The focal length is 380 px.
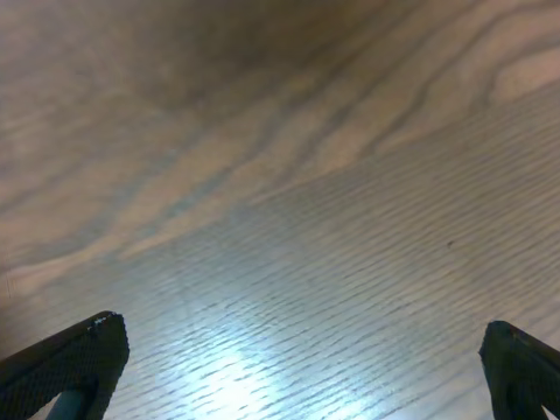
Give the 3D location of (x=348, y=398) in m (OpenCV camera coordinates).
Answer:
(0.040, 0.110, 0.219)

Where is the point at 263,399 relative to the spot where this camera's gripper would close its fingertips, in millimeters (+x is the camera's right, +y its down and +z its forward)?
(-15, 75, 125)

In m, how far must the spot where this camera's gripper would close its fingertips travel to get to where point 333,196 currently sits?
0.12

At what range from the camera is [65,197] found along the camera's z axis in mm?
210

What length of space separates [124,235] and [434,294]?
17.7 centimetres

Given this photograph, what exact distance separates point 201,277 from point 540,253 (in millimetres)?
195

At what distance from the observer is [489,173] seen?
0.674ft

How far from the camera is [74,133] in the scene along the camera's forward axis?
0.21m

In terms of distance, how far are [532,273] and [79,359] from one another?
229 mm

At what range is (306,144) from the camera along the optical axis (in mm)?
205

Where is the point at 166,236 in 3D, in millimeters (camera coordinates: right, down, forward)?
(-62, 14, 211)

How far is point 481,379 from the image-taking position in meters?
0.22

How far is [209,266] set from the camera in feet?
0.70

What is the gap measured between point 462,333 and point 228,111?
18.3cm

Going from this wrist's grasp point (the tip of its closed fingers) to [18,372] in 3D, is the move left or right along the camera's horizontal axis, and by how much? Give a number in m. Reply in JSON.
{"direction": "left", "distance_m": 0.050}

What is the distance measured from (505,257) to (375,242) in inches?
3.03

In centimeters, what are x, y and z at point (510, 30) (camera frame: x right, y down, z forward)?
(12.6, -9.8, 19.8)

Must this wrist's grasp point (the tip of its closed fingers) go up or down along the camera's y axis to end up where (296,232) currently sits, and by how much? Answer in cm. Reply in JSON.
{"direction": "up", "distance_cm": 2.2}

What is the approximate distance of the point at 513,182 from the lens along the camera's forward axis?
8.10 inches

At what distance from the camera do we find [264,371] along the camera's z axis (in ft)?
0.71

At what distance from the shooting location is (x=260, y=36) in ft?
0.66

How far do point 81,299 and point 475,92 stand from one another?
0.25 meters
